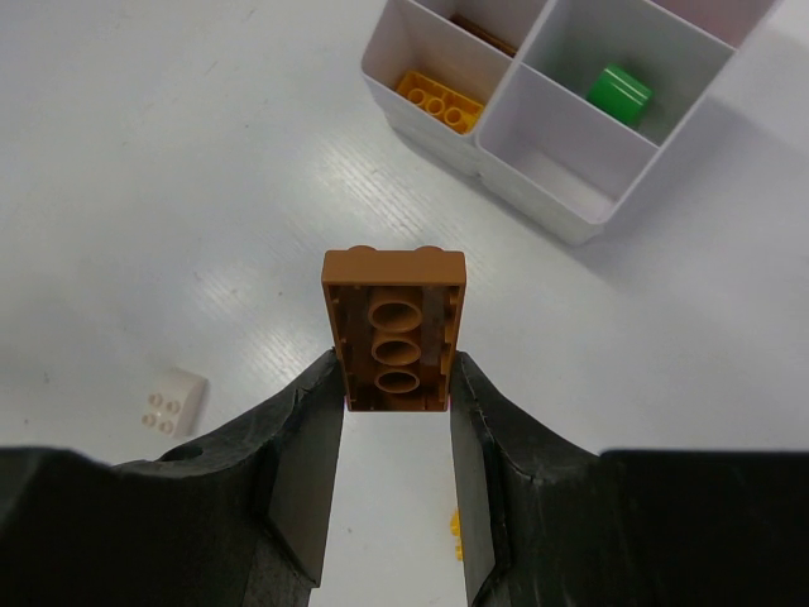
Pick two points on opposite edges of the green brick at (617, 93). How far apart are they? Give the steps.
True size ≈ 3.3 cm
Edges: (596, 80), (644, 109)
Apparent size = √((644 - 596)² + (109 - 80)²) = 56 px
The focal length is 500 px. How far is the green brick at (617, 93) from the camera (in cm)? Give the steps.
Depth = focal length × true size / apparent size = 500 × 3.3 / 56 = 29.5 cm
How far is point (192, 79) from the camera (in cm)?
43.0
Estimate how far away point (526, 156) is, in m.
0.367
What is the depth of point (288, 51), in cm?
41.6
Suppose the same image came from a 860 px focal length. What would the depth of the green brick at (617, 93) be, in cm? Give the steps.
Depth = focal length × true size / apparent size = 860 × 3.3 / 56 = 50.7 cm
